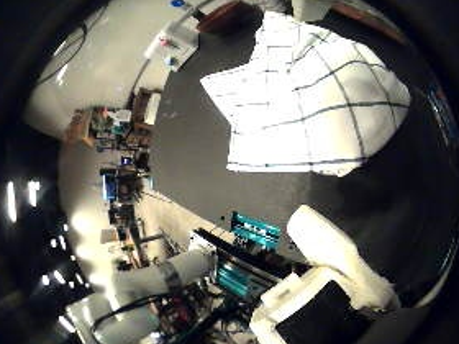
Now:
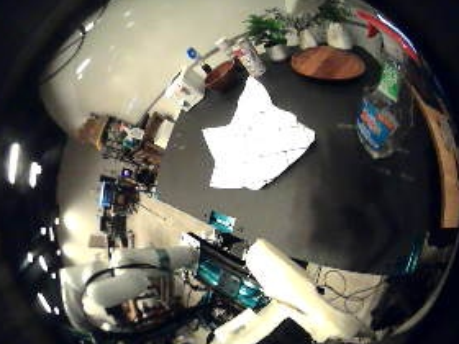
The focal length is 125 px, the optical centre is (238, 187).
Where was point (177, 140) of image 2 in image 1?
[167, 107]
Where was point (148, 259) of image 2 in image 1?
[154, 283]
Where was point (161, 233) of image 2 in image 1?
[170, 219]
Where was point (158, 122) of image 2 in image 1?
[145, 97]
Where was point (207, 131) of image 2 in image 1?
[210, 81]
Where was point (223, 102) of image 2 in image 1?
[229, 44]
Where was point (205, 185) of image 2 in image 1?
[216, 167]
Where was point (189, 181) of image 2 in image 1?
[188, 161]
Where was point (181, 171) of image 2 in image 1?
[175, 148]
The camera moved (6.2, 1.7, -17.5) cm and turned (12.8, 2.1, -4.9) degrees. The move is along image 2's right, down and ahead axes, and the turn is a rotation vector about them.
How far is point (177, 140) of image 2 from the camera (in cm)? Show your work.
In image 1: (167, 107)
Lens distortion: too large to triangulate
Depth by eye ≈ 64.2 cm
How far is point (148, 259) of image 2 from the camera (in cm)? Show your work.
In image 1: (154, 283)
Lens distortion: too large to triangulate
Depth by eye ≈ 32.1 cm
